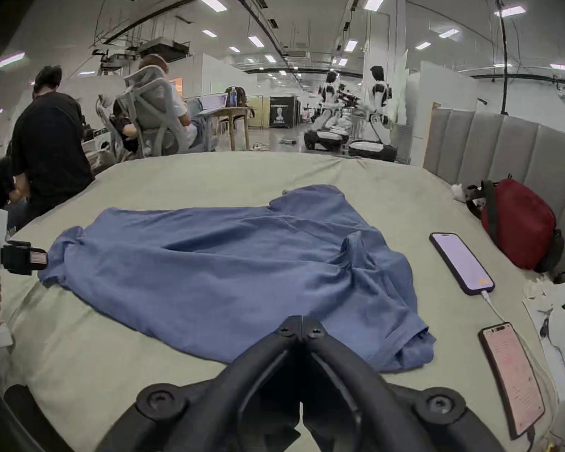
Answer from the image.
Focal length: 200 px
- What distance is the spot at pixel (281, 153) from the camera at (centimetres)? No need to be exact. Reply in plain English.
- It's 93 cm away.
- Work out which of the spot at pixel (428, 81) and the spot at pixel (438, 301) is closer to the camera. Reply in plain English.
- That would be the spot at pixel (438, 301).
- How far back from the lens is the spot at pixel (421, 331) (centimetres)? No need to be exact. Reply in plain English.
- The depth is 15 cm.
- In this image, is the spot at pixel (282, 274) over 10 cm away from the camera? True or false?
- True
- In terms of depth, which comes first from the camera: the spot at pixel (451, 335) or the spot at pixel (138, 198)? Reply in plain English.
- Going with the spot at pixel (451, 335).
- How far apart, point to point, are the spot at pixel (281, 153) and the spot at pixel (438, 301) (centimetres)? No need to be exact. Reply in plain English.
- approx 88 cm
